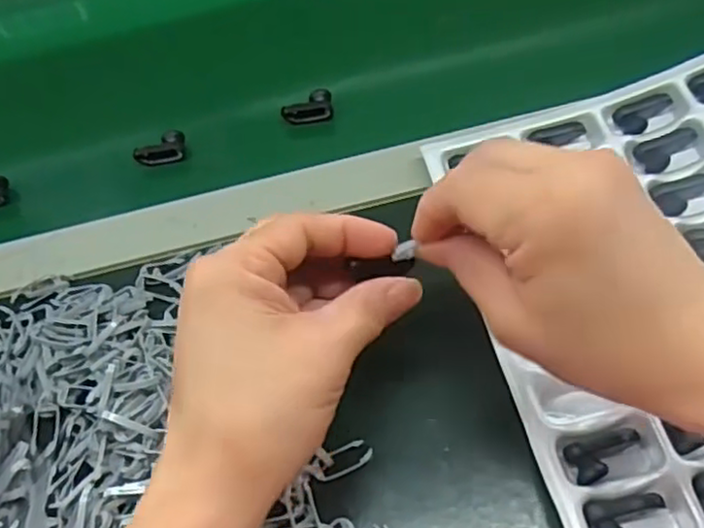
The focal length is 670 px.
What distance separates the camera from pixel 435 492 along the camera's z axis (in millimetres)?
326

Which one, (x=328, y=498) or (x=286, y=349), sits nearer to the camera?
(x=286, y=349)

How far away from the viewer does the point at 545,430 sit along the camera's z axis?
0.318m

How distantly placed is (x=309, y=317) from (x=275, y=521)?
0.113 metres

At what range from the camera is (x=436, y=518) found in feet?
1.046

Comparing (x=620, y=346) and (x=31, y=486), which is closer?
(x=620, y=346)

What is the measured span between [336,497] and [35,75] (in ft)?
2.000

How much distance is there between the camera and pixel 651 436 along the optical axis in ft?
1.038

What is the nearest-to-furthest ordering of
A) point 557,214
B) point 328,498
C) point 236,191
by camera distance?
point 557,214 < point 328,498 < point 236,191

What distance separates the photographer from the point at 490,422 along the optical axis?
34.0 cm

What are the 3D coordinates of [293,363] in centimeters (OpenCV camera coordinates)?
(-2.2, 3.7, 25.2)

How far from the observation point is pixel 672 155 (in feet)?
1.288

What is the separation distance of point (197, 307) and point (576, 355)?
14.3 centimetres

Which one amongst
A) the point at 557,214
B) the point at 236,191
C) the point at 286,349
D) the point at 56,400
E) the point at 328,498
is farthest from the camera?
the point at 236,191

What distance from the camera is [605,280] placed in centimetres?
22.7

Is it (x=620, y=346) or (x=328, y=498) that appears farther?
(x=328, y=498)

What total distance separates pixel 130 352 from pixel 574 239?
246 mm

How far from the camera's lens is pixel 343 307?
0.277 meters

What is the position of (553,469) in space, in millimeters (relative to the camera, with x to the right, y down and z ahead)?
(93, 95, 308)

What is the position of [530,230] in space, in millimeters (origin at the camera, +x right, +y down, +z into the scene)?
(62, -12, 231)

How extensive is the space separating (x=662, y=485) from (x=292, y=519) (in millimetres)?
169

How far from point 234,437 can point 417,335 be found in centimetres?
14.5

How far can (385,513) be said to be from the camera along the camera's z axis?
321mm
